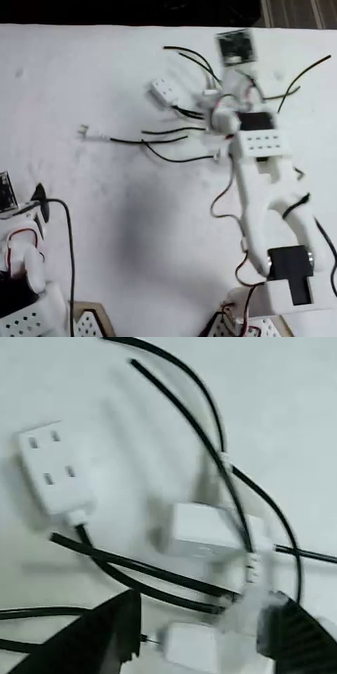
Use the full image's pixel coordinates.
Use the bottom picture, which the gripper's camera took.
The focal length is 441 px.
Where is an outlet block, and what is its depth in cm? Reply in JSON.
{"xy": [50, 470], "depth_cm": 22.1}
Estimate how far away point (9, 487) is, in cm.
23.6
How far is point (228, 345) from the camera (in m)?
0.273
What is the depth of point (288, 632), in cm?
11.0
